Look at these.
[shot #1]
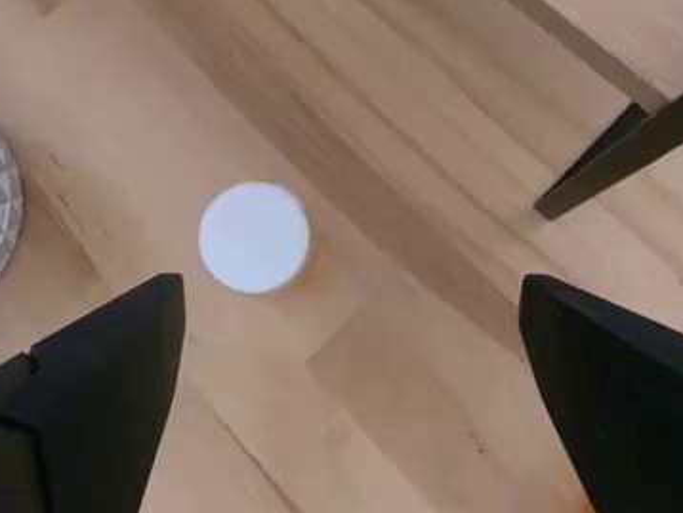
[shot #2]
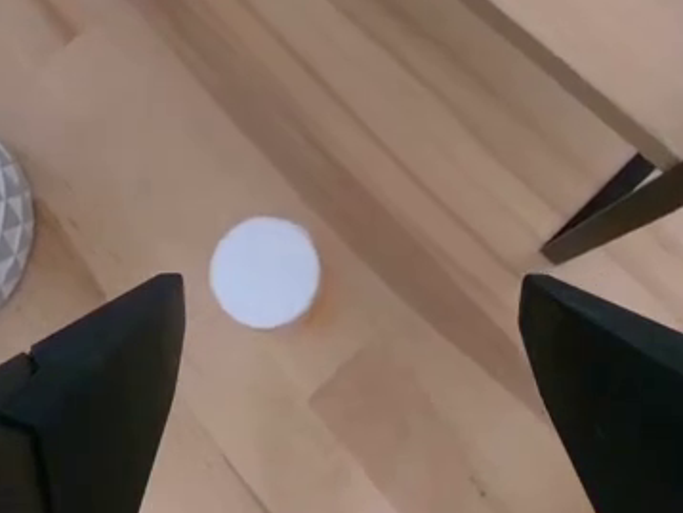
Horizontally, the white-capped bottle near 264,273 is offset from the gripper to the left.
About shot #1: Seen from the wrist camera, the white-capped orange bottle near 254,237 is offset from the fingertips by 1 inch left.
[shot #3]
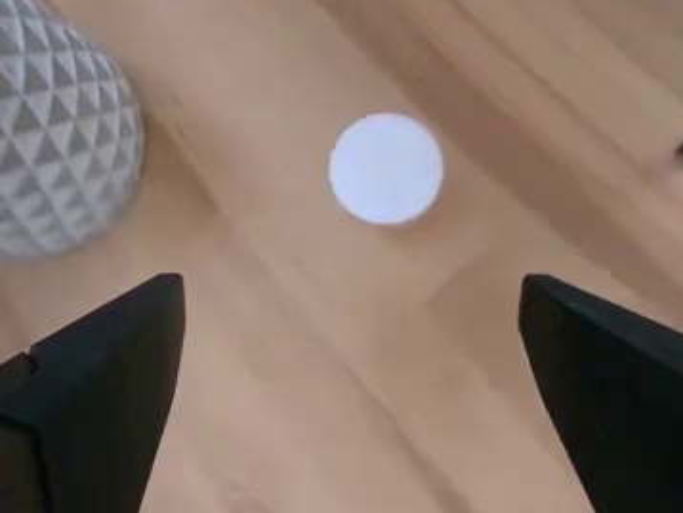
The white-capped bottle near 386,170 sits 6 inches from the gripper's fingertips.
